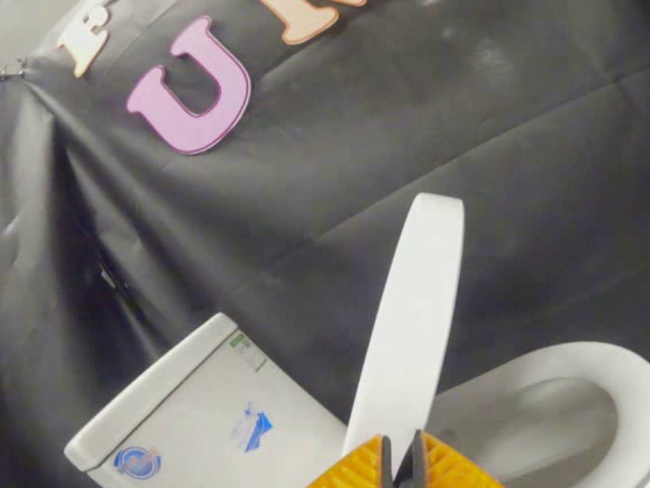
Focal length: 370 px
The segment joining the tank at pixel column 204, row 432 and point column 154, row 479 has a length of 3.8 inches.
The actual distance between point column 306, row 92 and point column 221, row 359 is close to 22.3 inches.
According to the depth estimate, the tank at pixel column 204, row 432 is 14.4 inches from the camera.
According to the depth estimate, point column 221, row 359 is 18.8 inches from the camera.
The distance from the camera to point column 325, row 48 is 25.5 inches.
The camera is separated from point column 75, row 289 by 27.7 inches.
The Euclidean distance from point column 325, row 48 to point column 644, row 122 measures 24.3 inches.
